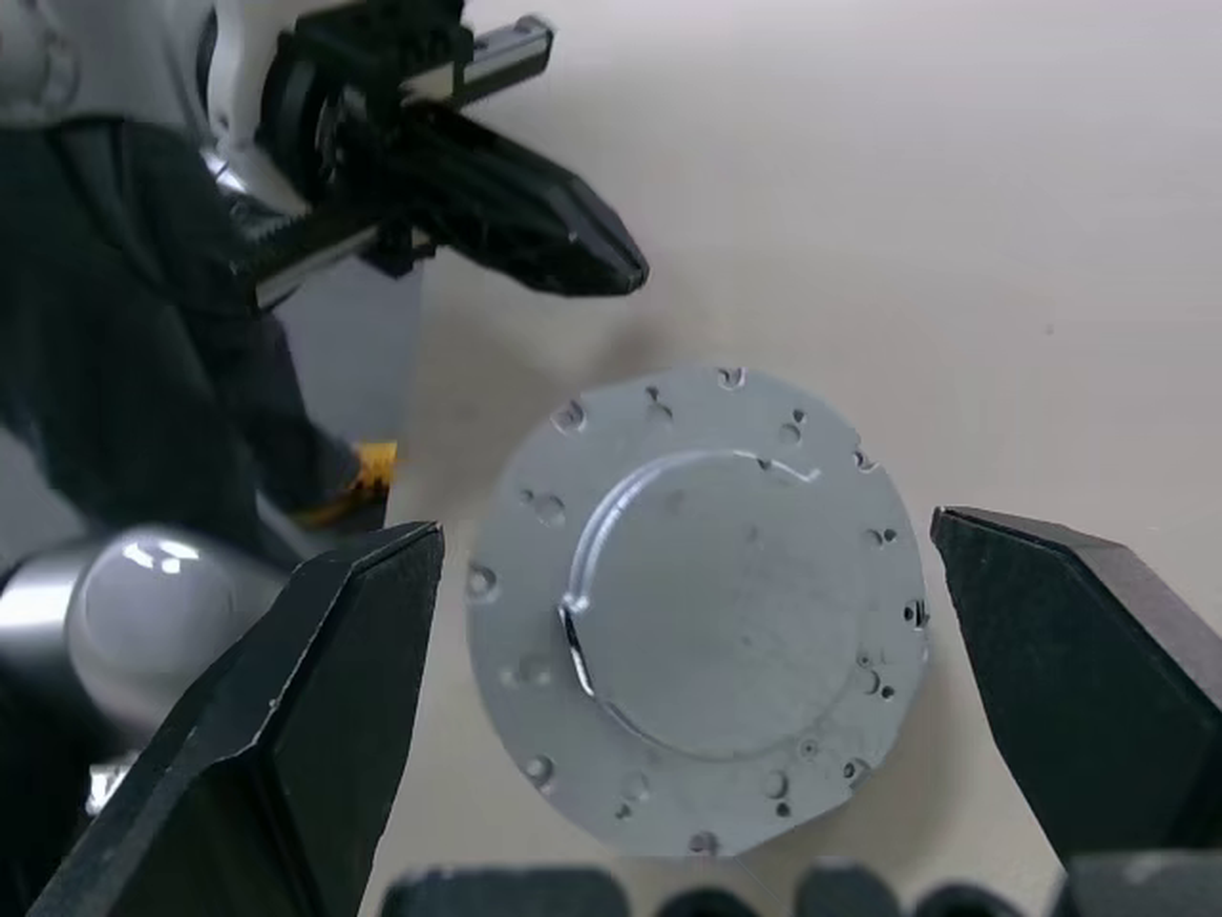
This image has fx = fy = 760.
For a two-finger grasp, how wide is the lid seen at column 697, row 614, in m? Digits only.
0.079
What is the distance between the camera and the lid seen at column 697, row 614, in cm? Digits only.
12.0
